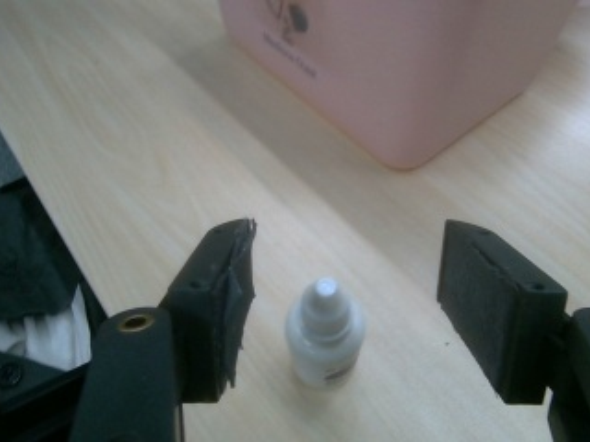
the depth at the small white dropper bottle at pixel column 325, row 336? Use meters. about 0.132 m
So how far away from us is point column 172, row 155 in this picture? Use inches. about 10.6 in
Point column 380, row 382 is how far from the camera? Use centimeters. about 18.6 cm
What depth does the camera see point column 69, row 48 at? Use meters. about 0.339 m
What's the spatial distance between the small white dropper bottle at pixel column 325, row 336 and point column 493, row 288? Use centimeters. about 6.7 cm
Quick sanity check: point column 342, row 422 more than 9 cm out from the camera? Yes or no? yes
